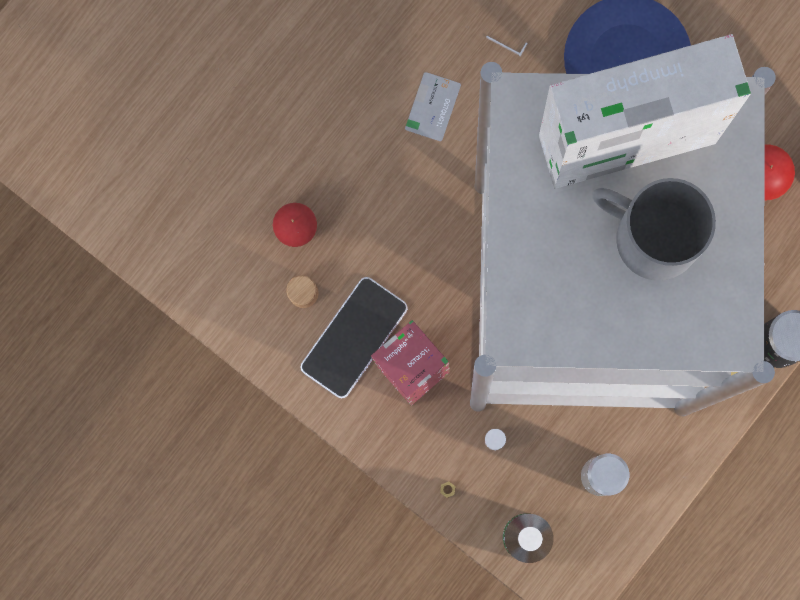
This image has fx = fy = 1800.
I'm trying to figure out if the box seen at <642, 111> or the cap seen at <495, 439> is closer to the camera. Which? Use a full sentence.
Of the box seen at <642, 111> and the cap seen at <495, 439>, the camera is closer to the box.
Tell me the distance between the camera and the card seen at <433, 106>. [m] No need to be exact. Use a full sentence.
The distance from the camera to the card seen at <433, 106> is 2.5 metres.
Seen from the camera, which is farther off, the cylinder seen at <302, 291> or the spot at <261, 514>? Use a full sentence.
Comparing the cylinder seen at <302, 291> with the spot at <261, 514>, the object at greater depth is the spot at <261, 514>.
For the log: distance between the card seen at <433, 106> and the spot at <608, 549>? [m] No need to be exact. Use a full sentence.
Measured in 3D, the distance from the card seen at <433, 106> to the spot at <608, 549> is 0.6 metres.
